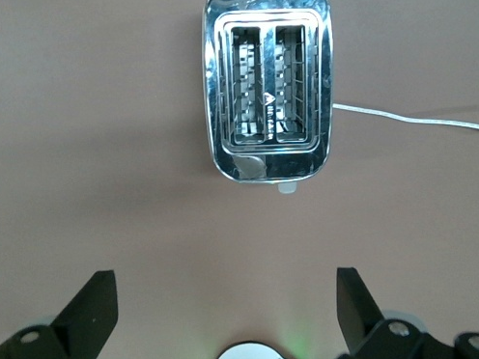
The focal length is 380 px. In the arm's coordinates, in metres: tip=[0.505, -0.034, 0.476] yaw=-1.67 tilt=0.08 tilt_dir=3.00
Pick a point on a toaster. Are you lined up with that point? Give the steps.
Toaster: at (267, 93)
Going straight down, the gripper lands at: (241, 139)
Error right in the image: about 0.033 m
Error up in the image: about 0.058 m
Image right, in the arm's axes = (cos(yaw), sin(yaw)) = (cos(-1.67), sin(-1.67)) = (-0.099, -0.995)
Image up, in the arm's axes = (-sin(yaw), cos(yaw)) = (0.995, -0.099)
Move = error right * image right + error up * image up = 0.033 * (-0.099, -0.995) + 0.058 * (0.995, -0.099) = (0.054, -0.039) m
Goal = tip + move = (0.505, -0.034) + (0.054, -0.039) = (0.559, -0.073) m
Distance to move = sqrt(0.054^2 + (-0.039)^2) = 0.067 m
Lined up (within 0.02 m)? 0.067 >= 0.02, so no
